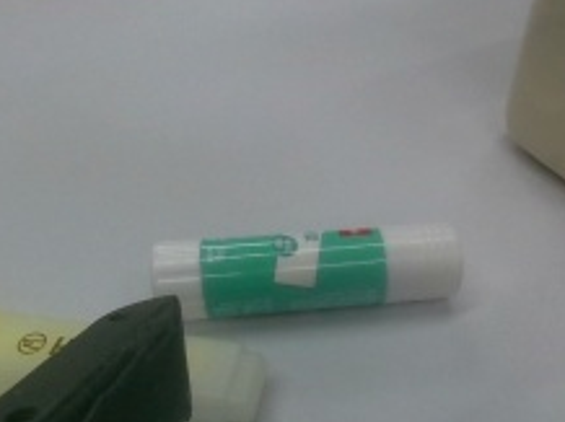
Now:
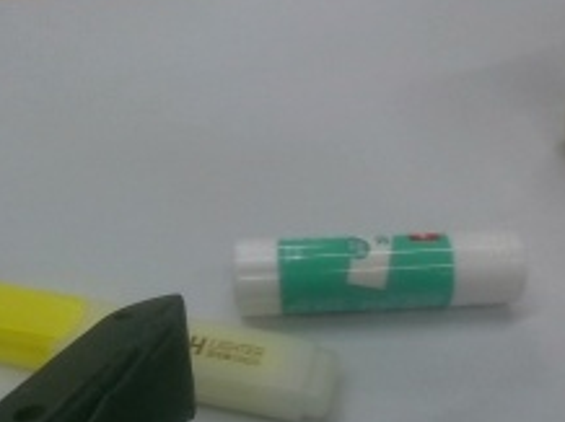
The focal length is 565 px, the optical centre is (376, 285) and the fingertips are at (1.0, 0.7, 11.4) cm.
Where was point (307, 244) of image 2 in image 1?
[231, 244]
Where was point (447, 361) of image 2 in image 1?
[383, 360]
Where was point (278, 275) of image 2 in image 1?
[201, 277]
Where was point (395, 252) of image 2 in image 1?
[324, 249]
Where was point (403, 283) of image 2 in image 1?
[334, 281]
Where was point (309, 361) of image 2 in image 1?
[234, 366]
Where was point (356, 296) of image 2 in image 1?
[285, 295]
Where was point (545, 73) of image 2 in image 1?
[485, 68]
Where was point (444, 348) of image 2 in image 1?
[381, 347]
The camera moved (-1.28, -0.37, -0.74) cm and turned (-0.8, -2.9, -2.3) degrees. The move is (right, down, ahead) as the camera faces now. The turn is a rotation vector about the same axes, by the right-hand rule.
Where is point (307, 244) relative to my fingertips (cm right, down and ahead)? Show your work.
Same point in image 1: (231, 244)
Lens distortion: small
Without the rotation = (231, 244) rotated by (0.8, 2.9, 2.3) degrees = (263, 231)
Parallax in x = 263 − 307 = -44 px
Pixels from centre = 263 − 376 = -113 px
Depth = (focal length × move right − pixels from centre × move ahead) ÷ parallax = (565 × (-1.28) − (-113) × (-0.74)) ÷ (-44) = (-723.2 − 83.62) ÷ (-44) = -806.82 ÷ (-44) = 18.3 cm
Right of the camera = (x − centre x) × depth ÷ focal length = (307 − 376) × 18.3 ÷ 565 = -2.2 cm
Down from the camera = (y − centre y) × depth ÷ focal length = (244 − 285) × 18.3 ÷ 565 = -1.3 cm
From the fingertips = (right, down, depth) − fingertips = (-2.2, -1.3, 18.3) − (1.0, 0.7, 11.4) = (-3.2, -2.0, 6.9) cm
Would closing now pinch that exact spot? no
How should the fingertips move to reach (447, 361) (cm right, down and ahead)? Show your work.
Same point in image 1: (383, 360)
Lens distortion: small
Without the rotation = (383, 360) rotated by (0.8, 2.9, 2.3) degrees = (409, 353)
Parallax in x = 409 − 447 = -38 px
Pixels from centre = 409 − 376 = 33 px
Depth = (focal length × move right − pixels from centre × move ahead) ÷ parallax = (565 × (-1.28) − 33 × (-0.74)) ÷ (-38) = (-723.2 − (-24.42)) ÷ (-38) = -698.78 ÷ (-38) = 18.4 cm
Right of the camera = (x − centre x) × depth ÷ focal length = (447 − 376) × 18.4 ÷ 565 = 2.3 cm
Down from the camera = (y − centre y) × depth ÷ focal length = (361 − 285) × 18.4 ÷ 565 = 2.5 cm
From the fingertips = (right, down, depth) − fingertips = (2.3, 2.5, 18.4) − (1.0, 0.7, 11.4) = (1.3, 1.8, 7.0) cm
Would closing now pinch that exact spot? no
